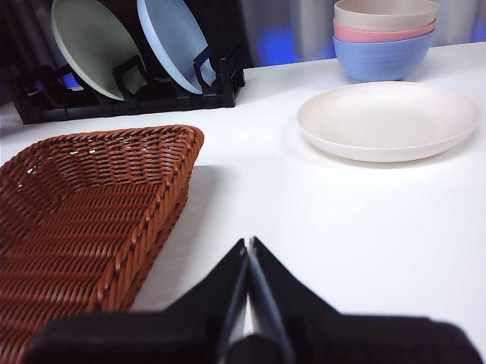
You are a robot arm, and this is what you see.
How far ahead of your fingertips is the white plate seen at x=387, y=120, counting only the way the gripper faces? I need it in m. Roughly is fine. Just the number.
0.32
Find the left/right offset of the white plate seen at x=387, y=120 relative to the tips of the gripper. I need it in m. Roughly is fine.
right 0.17
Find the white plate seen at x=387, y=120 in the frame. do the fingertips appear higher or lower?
lower
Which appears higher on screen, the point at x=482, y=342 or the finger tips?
the finger tips
